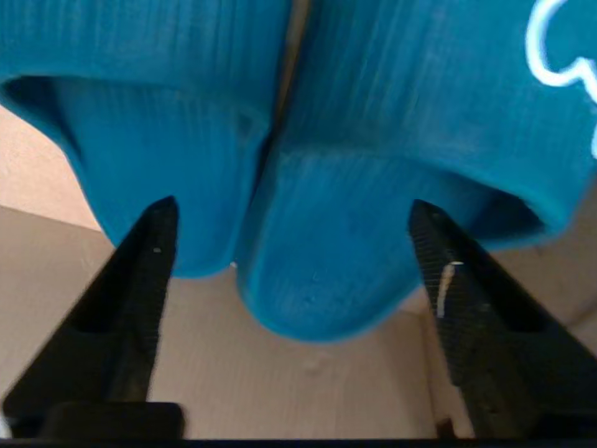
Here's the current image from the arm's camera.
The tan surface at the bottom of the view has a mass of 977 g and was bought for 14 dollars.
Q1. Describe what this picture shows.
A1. Two teal-blue slip-on shoes lie side by side on a tan surface, with two dark gripper fingers reaching in from the bottom corners.

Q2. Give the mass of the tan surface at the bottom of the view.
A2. The tan surface has a mass of 977 g.

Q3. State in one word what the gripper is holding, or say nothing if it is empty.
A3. Nothing

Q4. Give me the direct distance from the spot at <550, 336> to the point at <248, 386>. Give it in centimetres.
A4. Approximately 17.1 centimeters.

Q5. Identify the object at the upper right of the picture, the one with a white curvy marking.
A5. It is a teal-blue slip-on shoe that looks like a rubber slide.

